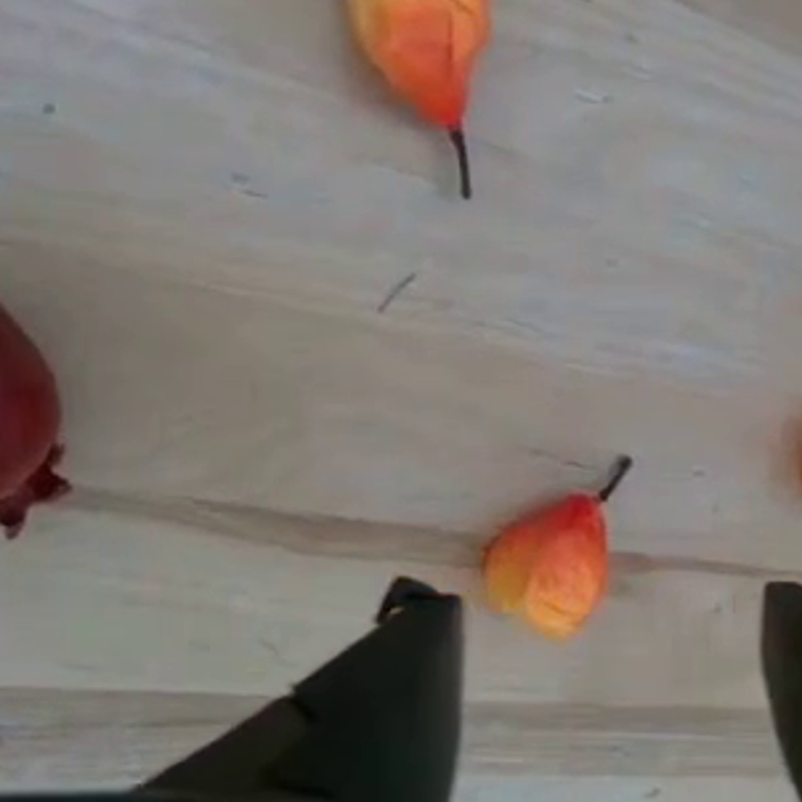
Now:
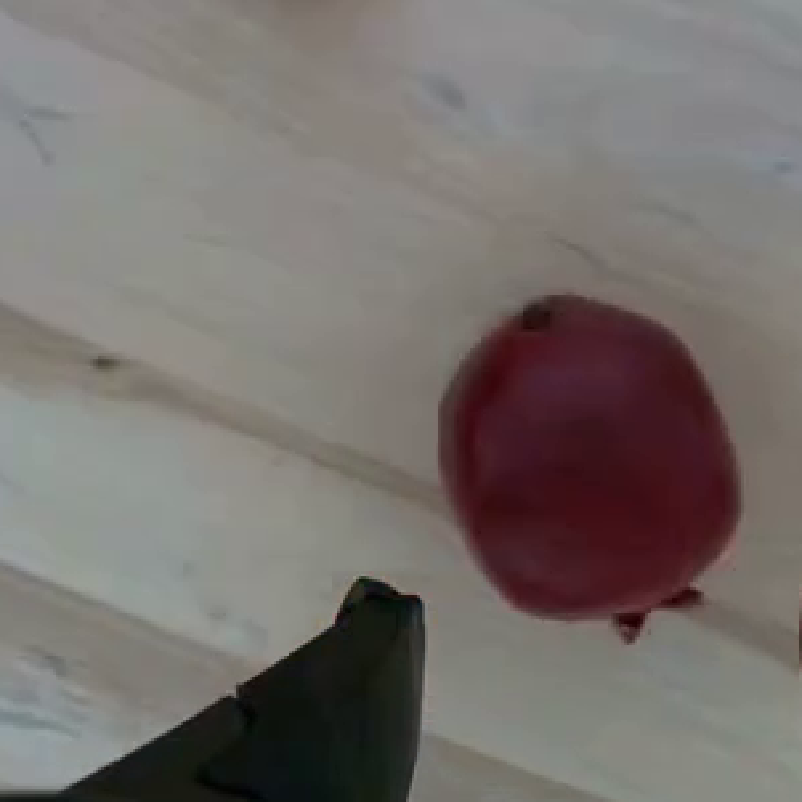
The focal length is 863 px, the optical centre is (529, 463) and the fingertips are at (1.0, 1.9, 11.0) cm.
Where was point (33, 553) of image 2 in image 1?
out of view
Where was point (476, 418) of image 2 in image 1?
out of view
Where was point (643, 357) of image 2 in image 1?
out of view
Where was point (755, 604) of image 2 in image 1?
[149, 485]
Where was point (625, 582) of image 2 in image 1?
out of view
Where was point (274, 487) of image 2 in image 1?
out of view
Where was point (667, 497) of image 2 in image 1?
out of view
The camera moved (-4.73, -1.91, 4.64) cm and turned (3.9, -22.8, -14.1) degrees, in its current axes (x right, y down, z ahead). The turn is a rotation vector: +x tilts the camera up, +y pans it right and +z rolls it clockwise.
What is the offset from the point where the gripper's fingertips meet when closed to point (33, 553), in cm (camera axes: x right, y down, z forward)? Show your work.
In image 1: out of view, so can't triangulate
Depth: about 17.3 cm
Right of the camera: about -10.1 cm
Down from the camera: about 1.8 cm
Offset = (right, down, depth) - fingertips = (-10.1, 1.8, 17.3) - (1.0, 1.9, 11.0) = (-11.1, -0.1, 6.3) cm
Would closing now pinch that exact spot? no
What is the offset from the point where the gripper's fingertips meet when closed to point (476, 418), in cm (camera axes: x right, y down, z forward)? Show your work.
In image 1: out of view, so can't triangulate
Depth: about 12.1 cm
Right of the camera = (x - centre x) * depth / focal length = (476 - 529) * 12.1 / 863 = -0.7 cm
Down from the camera = (y - centre y) * depth / focal length = (418 - 463) * 12.1 / 863 = -0.6 cm
Offset = (right, down, depth) - fingertips = (-0.7, -0.6, 12.1) - (1.0, 1.9, 11.0) = (-1.7, -2.5, 1.1) cm
Would closing now pinch that exact spot? no
